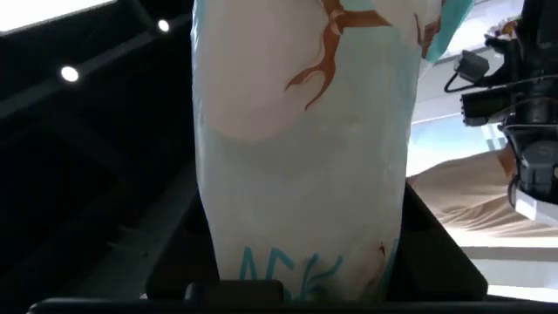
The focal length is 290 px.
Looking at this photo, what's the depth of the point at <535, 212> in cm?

53.7 centimeters.

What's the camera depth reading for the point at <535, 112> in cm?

45.1 centimeters.

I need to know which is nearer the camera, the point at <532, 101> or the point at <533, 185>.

The point at <532, 101>.

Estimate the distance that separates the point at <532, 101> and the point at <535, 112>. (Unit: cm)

2.0 centimeters.

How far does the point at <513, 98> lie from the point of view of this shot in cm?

46.2 centimeters.

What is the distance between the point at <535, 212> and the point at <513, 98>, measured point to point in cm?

23.5 centimeters.

